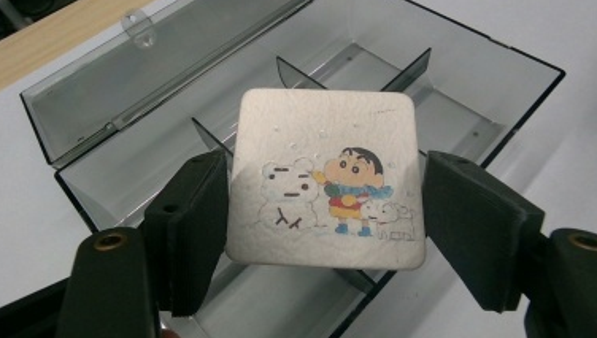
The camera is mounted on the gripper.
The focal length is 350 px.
The distance from the camera to the box located at (473, 70) is 18 centimeters.
The distance from the camera to the point at (51, 219) is 18 centimeters.
The distance from the camera to the point at (413, 119) is 10 centimeters.
The distance from the camera to the point at (110, 134) is 15 centimeters.
The distance from the camera to the point at (385, 170) is 10 centimeters.
The distance from the camera to the point at (157, 91) is 16 centimeters.
The point at (385, 175) sits 9 centimeters from the camera.
Relative to the camera, the point at (566, 2) sits at a depth of 24 centimeters.
